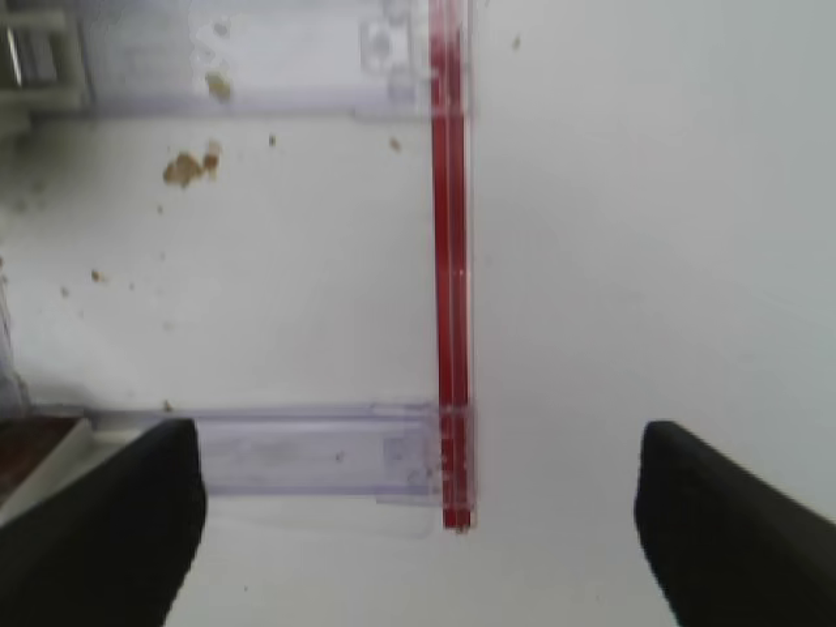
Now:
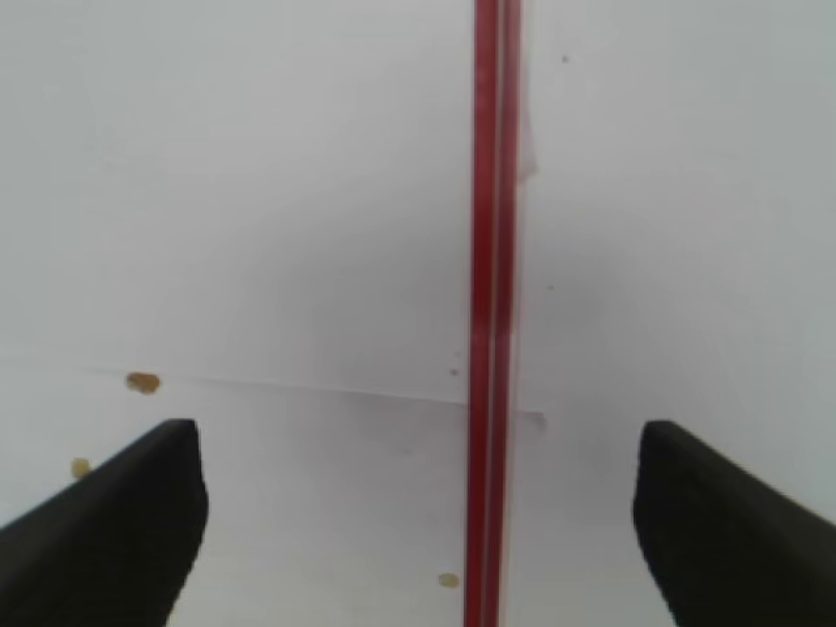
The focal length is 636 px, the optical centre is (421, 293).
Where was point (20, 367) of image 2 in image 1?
out of view
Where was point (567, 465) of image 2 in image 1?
out of view
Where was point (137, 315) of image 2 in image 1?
out of view
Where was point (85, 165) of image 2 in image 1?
out of view
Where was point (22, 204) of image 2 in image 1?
out of view
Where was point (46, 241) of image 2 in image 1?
out of view
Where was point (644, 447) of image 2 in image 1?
on the gripper
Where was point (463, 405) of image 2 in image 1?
out of view
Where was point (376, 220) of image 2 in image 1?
out of view
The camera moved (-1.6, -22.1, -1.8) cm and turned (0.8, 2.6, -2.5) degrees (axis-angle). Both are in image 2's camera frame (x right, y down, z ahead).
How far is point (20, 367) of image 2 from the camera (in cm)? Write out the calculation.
Match in image 1: out of view, so can't triangulate
Depth by eye ≈ 17.5 cm
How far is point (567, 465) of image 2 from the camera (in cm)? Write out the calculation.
Match in image 1: out of view, so can't triangulate
Depth by eye ≈ 17.7 cm
